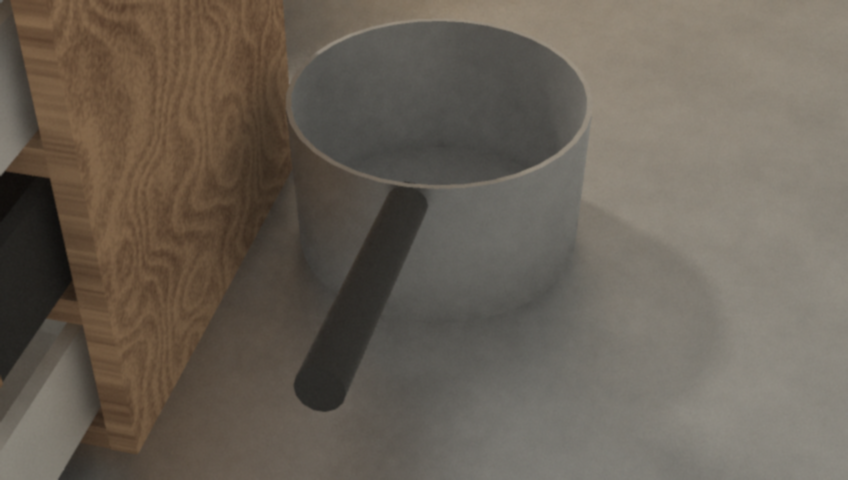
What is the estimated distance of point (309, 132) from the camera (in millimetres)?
786

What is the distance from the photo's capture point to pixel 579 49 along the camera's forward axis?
37.68 inches

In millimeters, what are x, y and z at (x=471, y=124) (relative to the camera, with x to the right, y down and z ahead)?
(30, -73, 843)

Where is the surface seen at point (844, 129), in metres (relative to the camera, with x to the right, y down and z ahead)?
(0.278, -0.073, 0.879)

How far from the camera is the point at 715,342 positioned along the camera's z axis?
0.723 meters

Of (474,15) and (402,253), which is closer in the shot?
(402,253)

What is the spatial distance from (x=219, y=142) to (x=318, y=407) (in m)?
0.216

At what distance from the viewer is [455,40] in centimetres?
80.9

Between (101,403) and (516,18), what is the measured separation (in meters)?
0.481

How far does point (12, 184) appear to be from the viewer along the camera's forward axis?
2.180 ft

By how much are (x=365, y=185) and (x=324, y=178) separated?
1.15 inches

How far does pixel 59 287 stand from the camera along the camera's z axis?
60.1 cm

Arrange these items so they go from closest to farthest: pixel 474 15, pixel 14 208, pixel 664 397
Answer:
pixel 14 208, pixel 664 397, pixel 474 15

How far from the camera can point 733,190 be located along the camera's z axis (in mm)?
828

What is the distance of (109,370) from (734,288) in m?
0.352

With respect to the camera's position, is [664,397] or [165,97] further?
[664,397]

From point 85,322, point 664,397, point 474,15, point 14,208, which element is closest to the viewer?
point 14,208

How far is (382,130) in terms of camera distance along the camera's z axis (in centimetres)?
84.0

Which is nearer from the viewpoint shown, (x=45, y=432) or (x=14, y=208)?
(x=14, y=208)

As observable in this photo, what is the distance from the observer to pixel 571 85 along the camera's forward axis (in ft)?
2.515

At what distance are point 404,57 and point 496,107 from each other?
66mm

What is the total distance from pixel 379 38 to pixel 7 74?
310 mm

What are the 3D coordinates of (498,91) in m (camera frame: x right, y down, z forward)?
(0.046, -0.092, 0.821)
